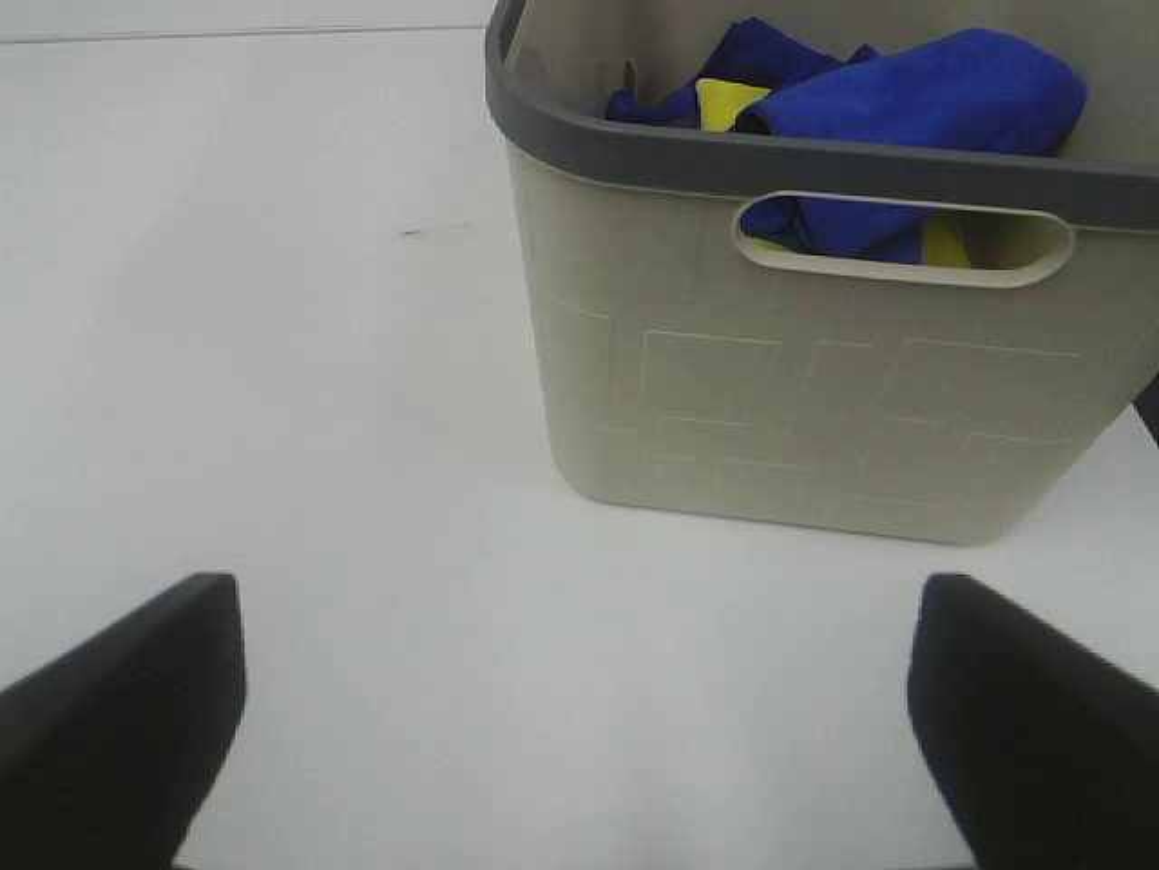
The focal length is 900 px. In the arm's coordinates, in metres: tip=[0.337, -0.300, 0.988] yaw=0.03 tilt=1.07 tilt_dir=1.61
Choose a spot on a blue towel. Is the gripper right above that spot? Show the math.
Blue towel: pixel (906, 100)
Where the gripper would land: below the image
Gap right in the image ≈ 0.151 m
Gap up in the image ≈ 0.315 m
Image right, in the arm's axes = (cos(yaw), sin(yaw)) = (cos(0.03), sin(0.03)) = (1.000, 0.030)
Image up, in the arm's axes = (-sin(yaw), cos(yaw)) = (-0.030, 1.000)
Move = gap right × image right + gap up × image up = 0.151 × (1.000, 0.030) + 0.315 × (-0.030, 1.000) = (0.142, 0.320) m
Goal = tip + move = (0.337, -0.300) + (0.142, 0.320) = (0.479, 0.020) m
Distance to move = √(0.142² + 0.320²) = 0.350 m
Lined up (within 0.02 m)? 0.350 ≥ 0.02, so no
